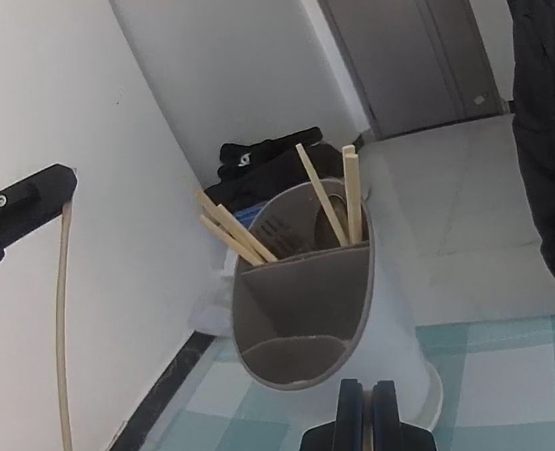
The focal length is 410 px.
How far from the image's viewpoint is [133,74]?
1.302 metres

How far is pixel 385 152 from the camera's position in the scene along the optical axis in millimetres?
2331

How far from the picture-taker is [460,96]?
2.227 meters

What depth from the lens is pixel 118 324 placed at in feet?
3.735

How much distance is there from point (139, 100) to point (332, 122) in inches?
52.96

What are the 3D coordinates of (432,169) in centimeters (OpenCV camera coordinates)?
(70.8, -27.4, 180.4)

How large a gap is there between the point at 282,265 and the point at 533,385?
0.201m

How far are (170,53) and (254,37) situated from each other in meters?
0.576

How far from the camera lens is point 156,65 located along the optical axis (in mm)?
1412

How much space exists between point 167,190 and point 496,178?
122.9 centimetres

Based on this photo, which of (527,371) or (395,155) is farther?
(395,155)

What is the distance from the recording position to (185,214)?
1.405 metres

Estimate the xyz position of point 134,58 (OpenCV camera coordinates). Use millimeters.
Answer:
(-524, -591, 1309)

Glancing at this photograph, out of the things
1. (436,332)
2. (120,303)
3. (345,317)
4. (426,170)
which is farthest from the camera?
(426,170)

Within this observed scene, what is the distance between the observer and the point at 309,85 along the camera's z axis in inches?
88.34

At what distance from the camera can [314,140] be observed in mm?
1701

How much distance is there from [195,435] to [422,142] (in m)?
2.174

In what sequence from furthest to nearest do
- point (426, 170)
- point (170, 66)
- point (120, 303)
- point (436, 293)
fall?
point (426, 170), point (170, 66), point (120, 303), point (436, 293)

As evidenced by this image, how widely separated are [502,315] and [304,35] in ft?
6.568

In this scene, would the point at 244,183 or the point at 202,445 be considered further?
the point at 244,183

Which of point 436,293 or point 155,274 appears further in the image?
point 155,274

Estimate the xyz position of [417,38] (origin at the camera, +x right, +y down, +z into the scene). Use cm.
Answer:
(76.0, -113.6, 216.4)

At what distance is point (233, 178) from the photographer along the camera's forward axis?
57.03 inches
